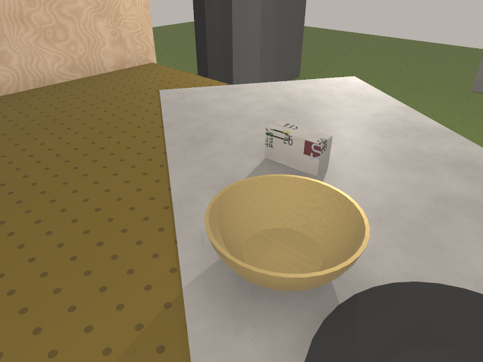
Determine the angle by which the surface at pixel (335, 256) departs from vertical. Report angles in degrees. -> 45 degrees.
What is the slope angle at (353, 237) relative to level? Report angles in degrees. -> 65 degrees.
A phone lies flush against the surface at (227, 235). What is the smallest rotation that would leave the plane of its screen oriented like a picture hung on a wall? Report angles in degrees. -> 41 degrees.
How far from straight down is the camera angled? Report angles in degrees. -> 58 degrees.
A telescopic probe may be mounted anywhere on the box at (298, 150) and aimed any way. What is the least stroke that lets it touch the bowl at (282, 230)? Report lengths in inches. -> 3.0in.
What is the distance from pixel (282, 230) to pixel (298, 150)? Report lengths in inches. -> 4.7in.
